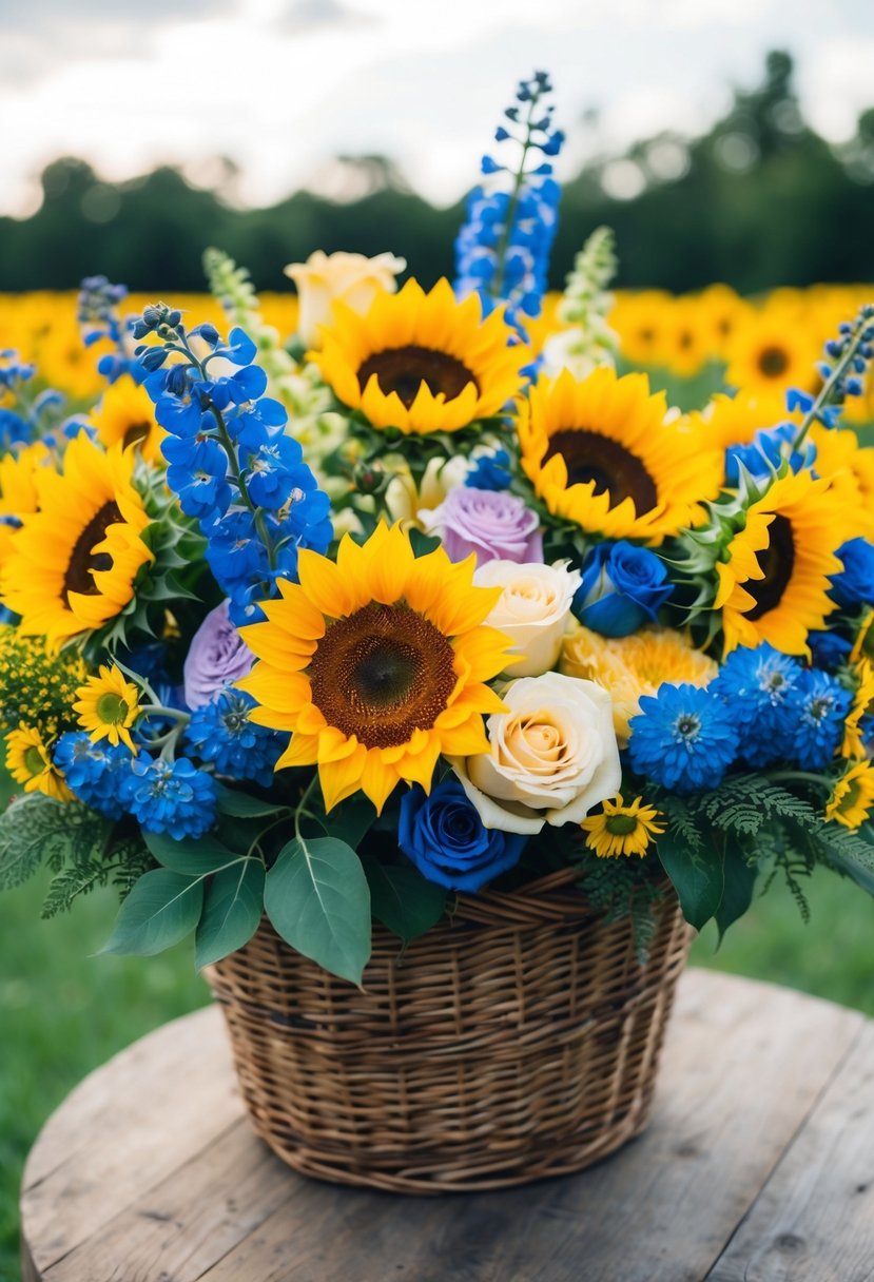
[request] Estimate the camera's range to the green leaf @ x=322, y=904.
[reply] ~99.7 centimetres
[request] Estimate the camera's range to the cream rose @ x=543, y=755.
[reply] ~101.9 centimetres
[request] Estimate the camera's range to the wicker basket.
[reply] ~111.4 centimetres
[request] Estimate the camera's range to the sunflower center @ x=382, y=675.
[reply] ~102.3 centimetres
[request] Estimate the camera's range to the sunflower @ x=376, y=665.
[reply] ~102.7 centimetres
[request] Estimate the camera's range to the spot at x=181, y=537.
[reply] ~110.9 centimetres
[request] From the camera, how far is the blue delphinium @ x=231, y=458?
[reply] ~100.2 centimetres
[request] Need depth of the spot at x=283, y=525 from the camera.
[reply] ~103.4 centimetres
